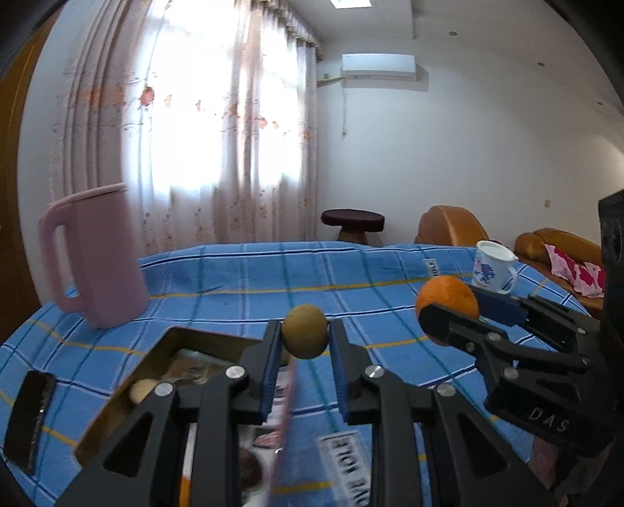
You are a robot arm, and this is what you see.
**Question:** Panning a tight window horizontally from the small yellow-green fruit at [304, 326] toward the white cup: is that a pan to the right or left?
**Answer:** right

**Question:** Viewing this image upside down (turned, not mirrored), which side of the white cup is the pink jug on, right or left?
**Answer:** right

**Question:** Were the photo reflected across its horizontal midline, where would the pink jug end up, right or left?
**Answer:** left

